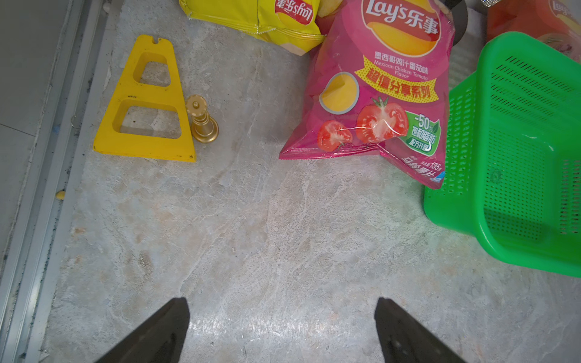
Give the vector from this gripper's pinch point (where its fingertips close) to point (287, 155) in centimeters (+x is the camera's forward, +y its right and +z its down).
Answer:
(13.1, 0.4, -8.5)

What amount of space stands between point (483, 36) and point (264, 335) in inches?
23.80

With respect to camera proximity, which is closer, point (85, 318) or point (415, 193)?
point (85, 318)

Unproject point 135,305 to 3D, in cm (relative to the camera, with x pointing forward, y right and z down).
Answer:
(21.7, -15.8, 11.7)

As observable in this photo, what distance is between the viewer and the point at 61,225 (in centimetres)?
21.3

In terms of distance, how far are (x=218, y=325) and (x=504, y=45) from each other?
0.476m

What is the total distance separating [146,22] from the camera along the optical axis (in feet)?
0.789

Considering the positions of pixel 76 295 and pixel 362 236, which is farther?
pixel 362 236

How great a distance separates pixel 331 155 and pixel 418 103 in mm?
100

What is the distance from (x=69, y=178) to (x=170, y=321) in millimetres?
246

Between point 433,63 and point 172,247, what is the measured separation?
34.3cm

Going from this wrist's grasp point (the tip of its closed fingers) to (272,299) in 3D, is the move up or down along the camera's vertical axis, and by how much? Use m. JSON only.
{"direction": "down", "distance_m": 0.078}

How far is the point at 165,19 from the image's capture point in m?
0.245

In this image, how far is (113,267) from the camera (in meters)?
0.215

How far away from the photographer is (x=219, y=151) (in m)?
0.249

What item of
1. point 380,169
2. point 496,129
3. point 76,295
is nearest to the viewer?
point 76,295

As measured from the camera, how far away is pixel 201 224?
0.782 ft

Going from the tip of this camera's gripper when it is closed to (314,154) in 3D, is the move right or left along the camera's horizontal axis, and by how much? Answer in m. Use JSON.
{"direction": "right", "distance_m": 0.035}

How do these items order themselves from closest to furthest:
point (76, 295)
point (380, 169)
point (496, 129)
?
1. point (76, 295)
2. point (380, 169)
3. point (496, 129)

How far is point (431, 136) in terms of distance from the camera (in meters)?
0.218

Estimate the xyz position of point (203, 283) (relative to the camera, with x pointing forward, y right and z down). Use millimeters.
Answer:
(235, -92, 102)

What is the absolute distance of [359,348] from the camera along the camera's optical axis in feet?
0.910

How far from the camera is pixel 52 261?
0.693 feet

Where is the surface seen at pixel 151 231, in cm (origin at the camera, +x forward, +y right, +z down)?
(22.6, -14.7, 4.4)

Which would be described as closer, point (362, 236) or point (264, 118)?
point (264, 118)

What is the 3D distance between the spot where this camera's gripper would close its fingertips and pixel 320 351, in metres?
0.228

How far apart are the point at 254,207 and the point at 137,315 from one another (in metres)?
0.163
